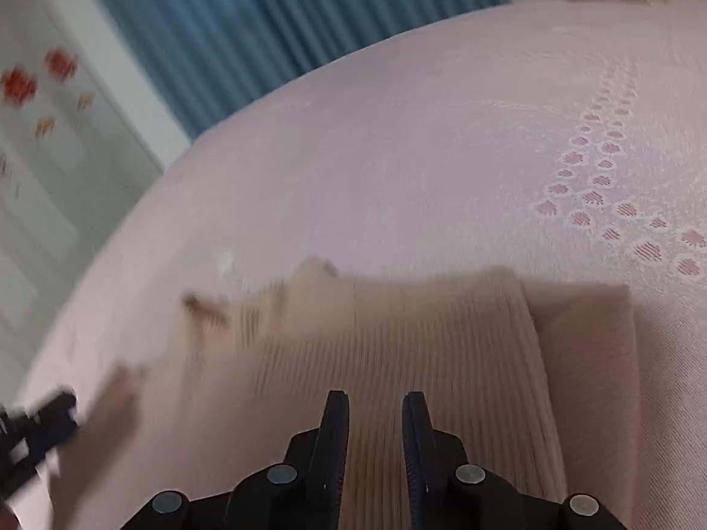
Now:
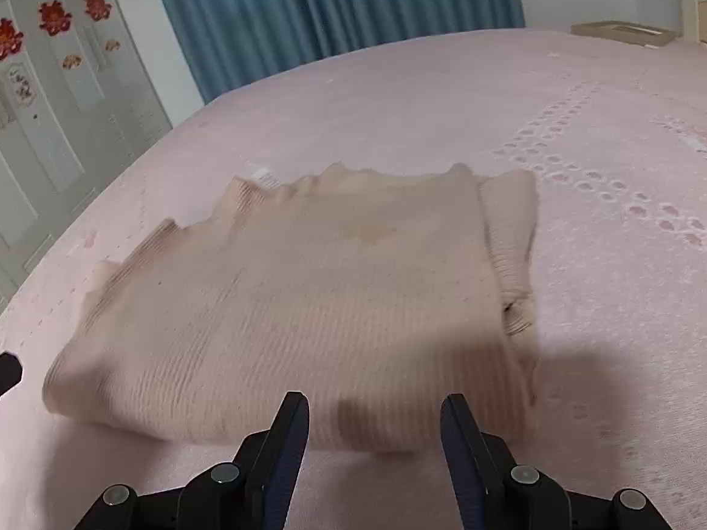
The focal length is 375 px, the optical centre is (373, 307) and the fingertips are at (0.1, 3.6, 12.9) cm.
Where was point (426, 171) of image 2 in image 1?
[442, 266]
